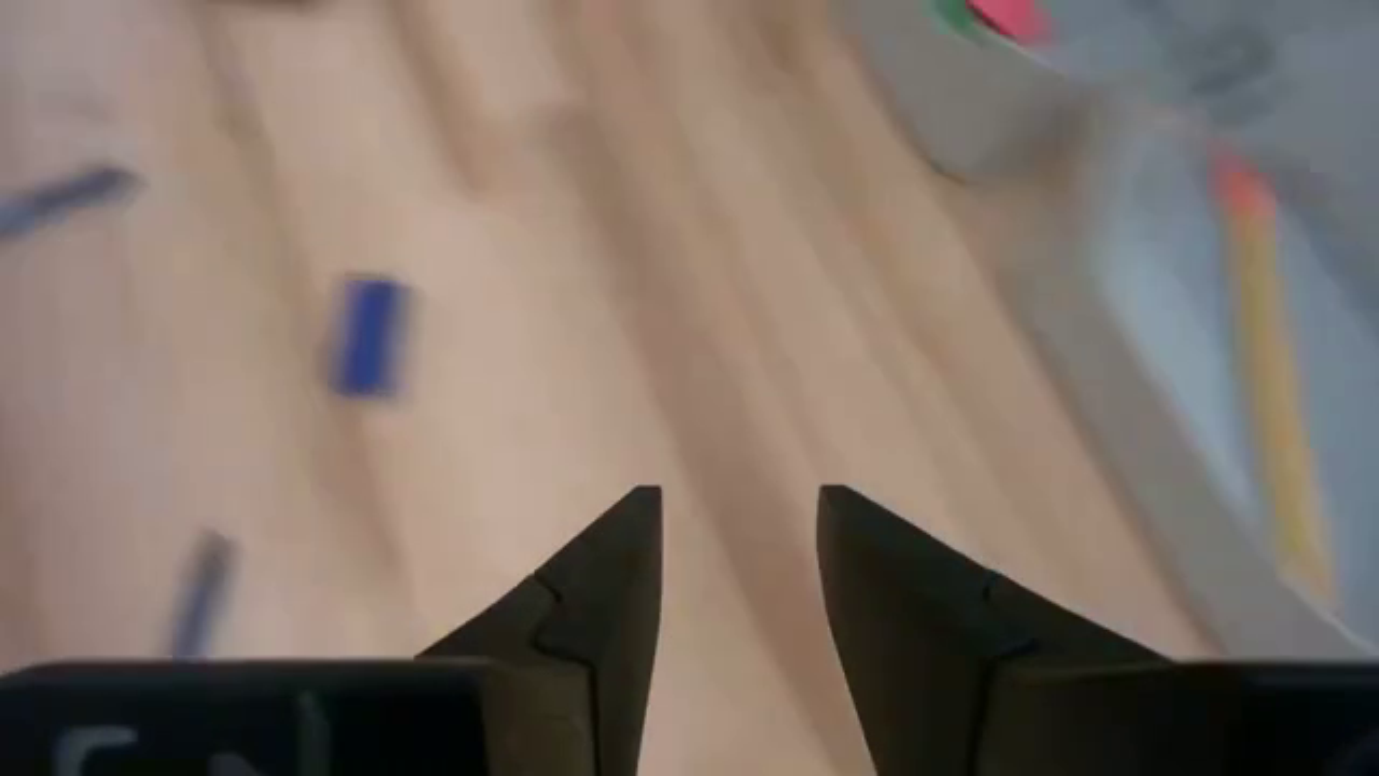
[request] How much length does the small blue block at (375, 298) have in cm? No need to be exact.
[reply] It's 5 cm long.
[request] Does the small blue block at (375, 298) measure less than 1 cm from side to side? True or false?
[reply] False
